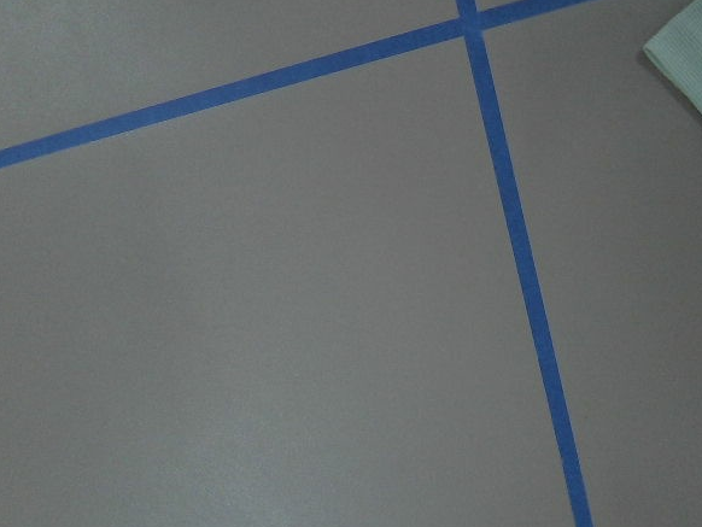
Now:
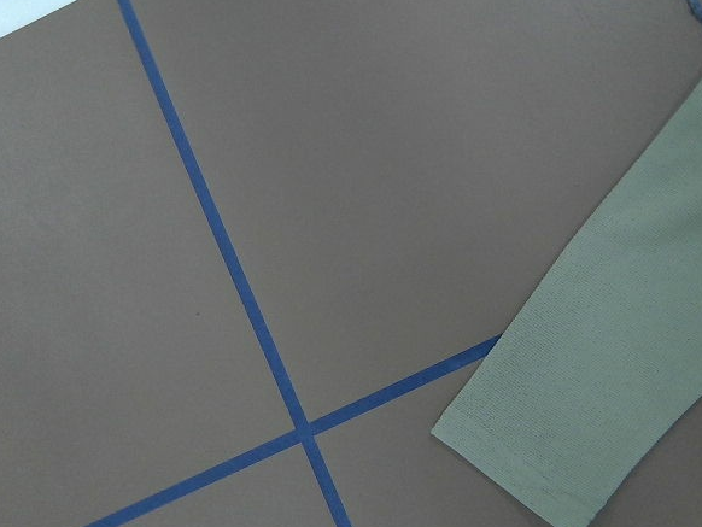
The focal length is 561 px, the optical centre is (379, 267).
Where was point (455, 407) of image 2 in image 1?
[685, 16]
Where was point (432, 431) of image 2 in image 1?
[644, 46]
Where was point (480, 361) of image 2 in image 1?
out of view
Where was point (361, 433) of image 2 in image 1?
[547, 35]
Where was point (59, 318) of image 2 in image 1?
out of view
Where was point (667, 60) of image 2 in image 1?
out of view
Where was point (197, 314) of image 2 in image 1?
out of view
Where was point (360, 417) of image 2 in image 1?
[549, 13]
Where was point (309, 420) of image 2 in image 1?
[478, 9]
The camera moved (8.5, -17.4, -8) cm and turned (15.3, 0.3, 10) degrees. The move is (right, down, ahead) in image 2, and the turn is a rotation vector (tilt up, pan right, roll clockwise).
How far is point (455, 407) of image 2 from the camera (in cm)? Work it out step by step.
Same point in image 1: (685, 16)
Lens distortion: small
With the camera's turn undone = (685, 16) rotated by (-15.3, -0.3, -10) degrees = (623, 137)
Shift in y = 137 - 407 = -270 px
Pixels from centre = 137 - 267 = -130 px
Depth = (focal length * move down - pixels from centre * move ahead) / shift = (561 * (-17.4) - (-130) * (-8)) / (-270) = (-9761.4 - 1040) / (-270) = -10801.4 / (-270) = 40.0 cm
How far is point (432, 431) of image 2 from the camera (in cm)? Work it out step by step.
Same point in image 1: (644, 46)
Lens distortion: small
With the camera's turn undone = (644, 46) rotated by (-15.3, -0.3, -10) degrees = (594, 167)
Shift in y = 167 - 431 = -264 px
Pixels from centre = 167 - 267 = -100 px
Depth = (focal length * move down - pixels from centre * move ahead) / shift = (561 * (-17.4) - (-100) * (-8)) / (-264) = (-9761.4 - 800) / (-264) = -10561.4 / (-264) = 40.0 cm
